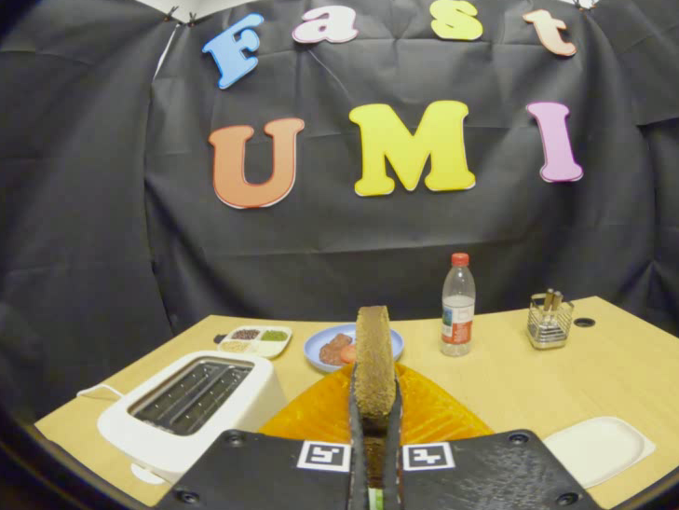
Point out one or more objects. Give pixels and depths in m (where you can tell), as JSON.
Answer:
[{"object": "toaster", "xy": [192, 410], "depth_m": 0.212}, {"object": "orange plate", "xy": [434, 415]}]

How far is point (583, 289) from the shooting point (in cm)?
77.0

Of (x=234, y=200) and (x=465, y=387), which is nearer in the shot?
(x=465, y=387)

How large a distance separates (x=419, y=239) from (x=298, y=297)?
42.8 cm

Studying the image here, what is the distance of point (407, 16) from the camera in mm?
705

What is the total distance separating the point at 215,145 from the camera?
2.925 ft

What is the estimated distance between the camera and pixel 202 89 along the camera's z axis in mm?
863

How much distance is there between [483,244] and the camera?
82.6 centimetres

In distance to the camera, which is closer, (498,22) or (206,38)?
(498,22)

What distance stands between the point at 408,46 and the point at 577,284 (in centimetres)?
110.3

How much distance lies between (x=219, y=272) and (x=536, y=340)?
0.92 m

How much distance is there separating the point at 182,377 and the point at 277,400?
4.30 inches

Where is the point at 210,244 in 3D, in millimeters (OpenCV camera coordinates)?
(-430, -31, 934)

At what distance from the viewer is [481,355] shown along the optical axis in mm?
524

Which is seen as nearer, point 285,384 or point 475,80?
point 285,384

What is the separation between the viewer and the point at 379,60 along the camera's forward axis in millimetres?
767

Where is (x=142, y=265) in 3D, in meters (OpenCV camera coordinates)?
(-0.698, 0.058, 0.880)

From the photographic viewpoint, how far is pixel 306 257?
0.91m
